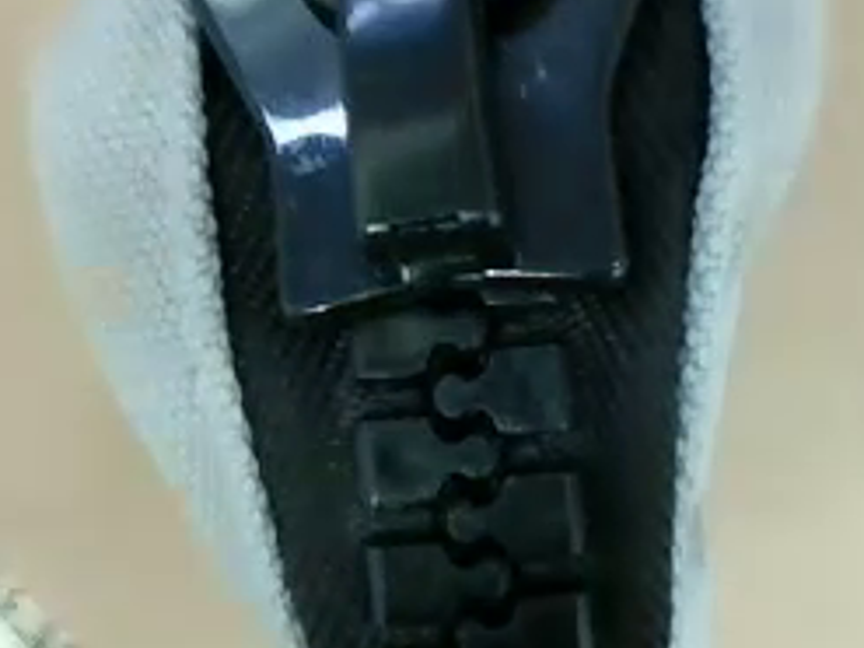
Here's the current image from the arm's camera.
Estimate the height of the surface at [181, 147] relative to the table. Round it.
24 centimeters
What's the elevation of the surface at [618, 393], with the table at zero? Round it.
25 centimeters
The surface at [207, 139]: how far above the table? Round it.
24 centimeters
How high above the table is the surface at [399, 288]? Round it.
25 centimeters
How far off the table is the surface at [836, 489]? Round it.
0 centimeters
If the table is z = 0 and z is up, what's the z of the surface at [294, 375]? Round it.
25 centimeters
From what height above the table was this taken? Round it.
31 centimeters
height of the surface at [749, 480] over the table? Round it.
0 centimeters
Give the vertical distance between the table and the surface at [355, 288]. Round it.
25 centimeters
